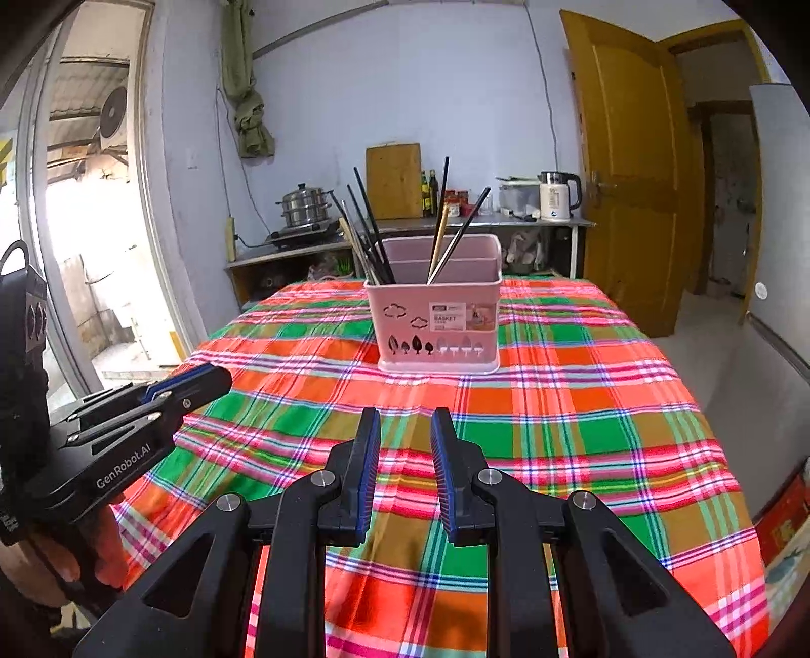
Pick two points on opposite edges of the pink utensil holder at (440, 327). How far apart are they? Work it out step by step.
Physical size ~ 13.9 cm
Edges: (370, 306), (498, 303)
Size in pixels = sqrt((498 - 370)**2 + (306 - 303)**2) = 128 px
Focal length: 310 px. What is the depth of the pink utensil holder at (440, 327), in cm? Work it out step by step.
Depth = focal length * physical size / size in pixels = 310 * 13.9 / 128 = 33.7 cm
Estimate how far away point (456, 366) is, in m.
0.36
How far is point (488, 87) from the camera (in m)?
1.30
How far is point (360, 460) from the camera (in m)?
0.09
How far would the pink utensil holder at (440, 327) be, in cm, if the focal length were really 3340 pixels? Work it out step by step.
Depth = focal length * physical size / size in pixels = 3340 * 13.9 / 128 = 362.7 cm
